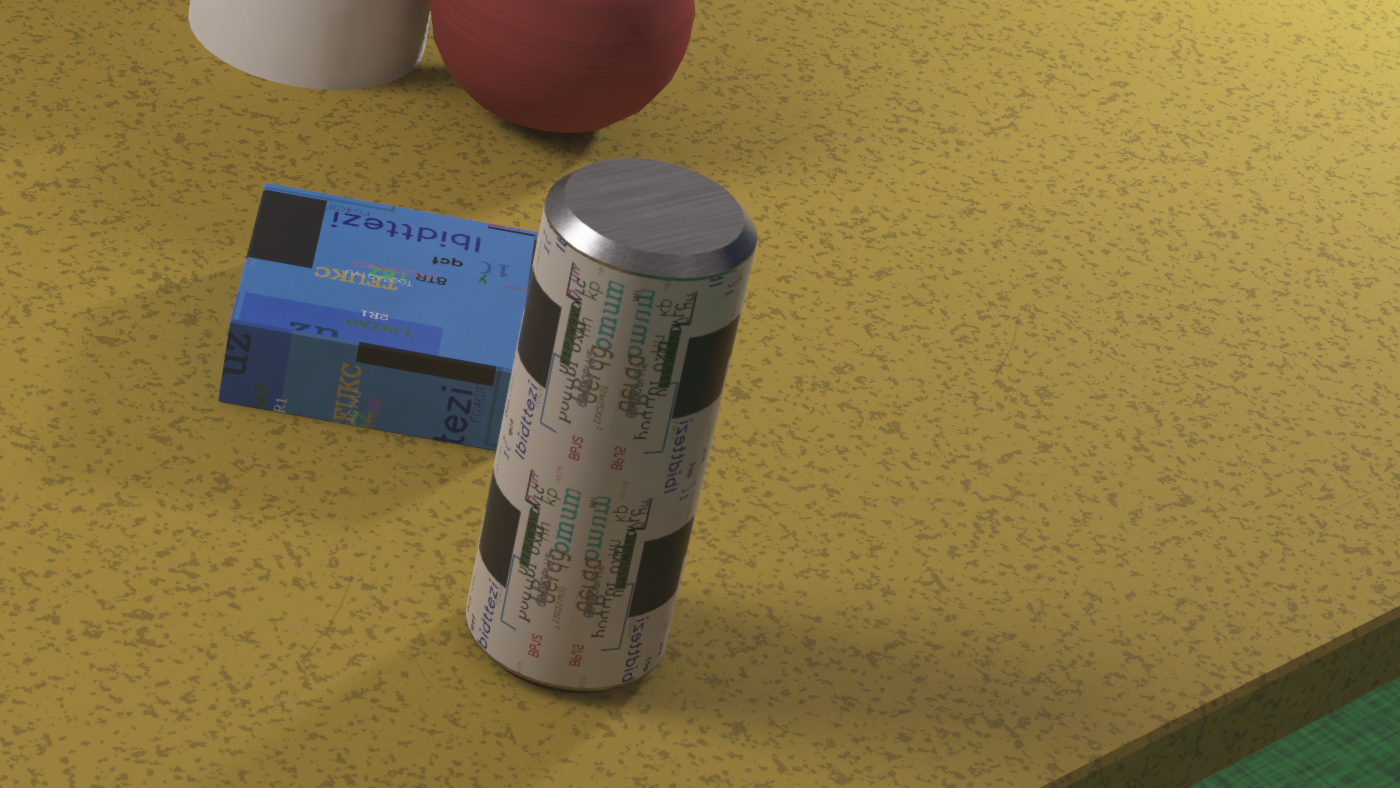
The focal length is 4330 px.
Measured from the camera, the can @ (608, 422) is 1064mm away.
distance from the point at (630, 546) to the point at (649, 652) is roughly 40mm
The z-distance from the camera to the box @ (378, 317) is 1196mm.
